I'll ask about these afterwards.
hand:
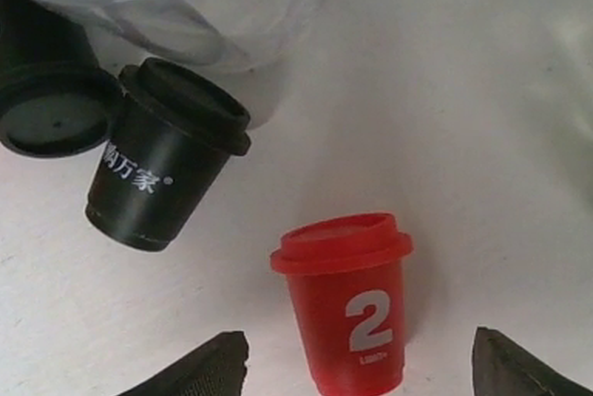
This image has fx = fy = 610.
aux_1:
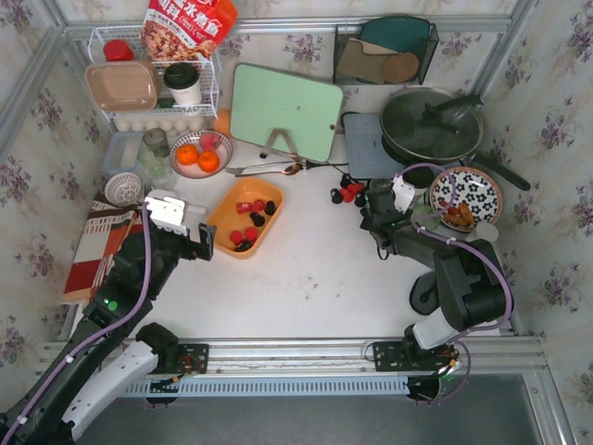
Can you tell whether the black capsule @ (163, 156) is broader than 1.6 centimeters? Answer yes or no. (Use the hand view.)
Yes.
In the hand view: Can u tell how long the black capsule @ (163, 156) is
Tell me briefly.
In the real world, the longest dimension of the black capsule @ (163, 156) is about 4.8 centimeters.
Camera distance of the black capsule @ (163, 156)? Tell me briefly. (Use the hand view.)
The estimated depth of the black capsule @ (163, 156) from the camera is 14.9 centimeters.
